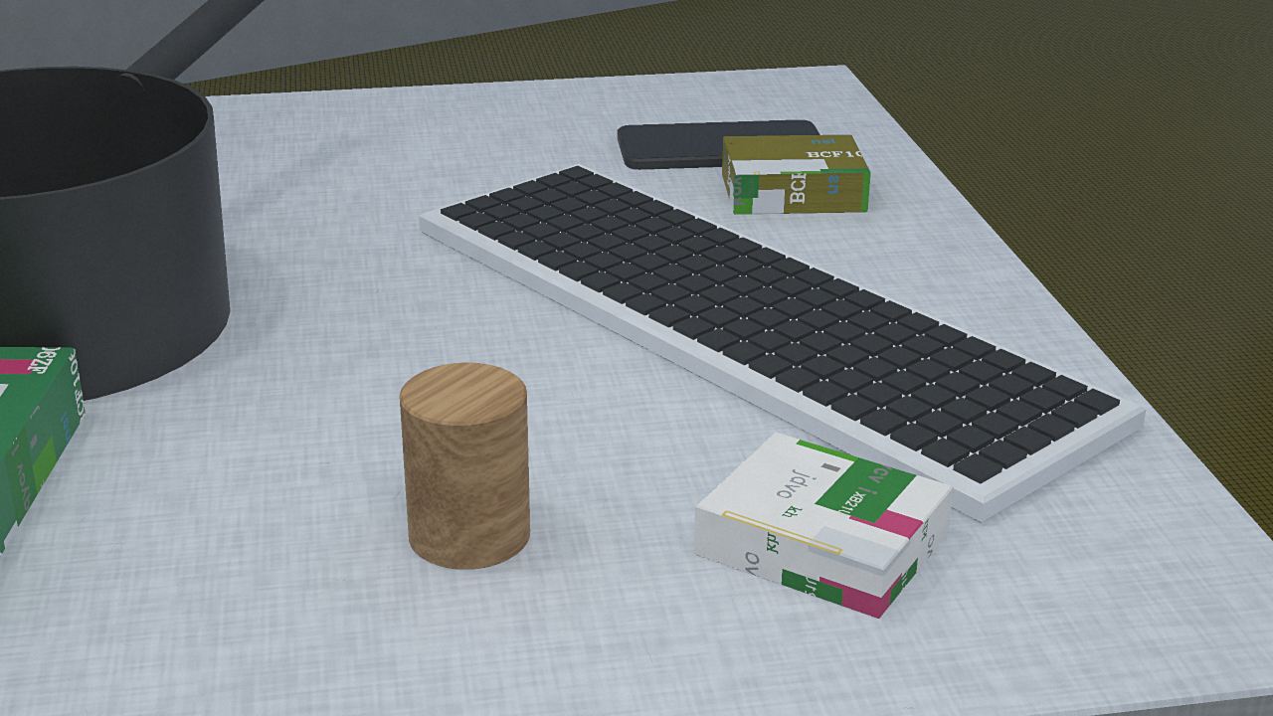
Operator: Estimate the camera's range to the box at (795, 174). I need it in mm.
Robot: 1078 mm
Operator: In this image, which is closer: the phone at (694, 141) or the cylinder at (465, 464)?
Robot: the cylinder
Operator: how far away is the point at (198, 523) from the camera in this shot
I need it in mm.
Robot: 771 mm
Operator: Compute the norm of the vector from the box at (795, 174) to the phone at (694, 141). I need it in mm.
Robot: 123 mm
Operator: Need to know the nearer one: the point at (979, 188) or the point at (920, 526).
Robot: the point at (920, 526)
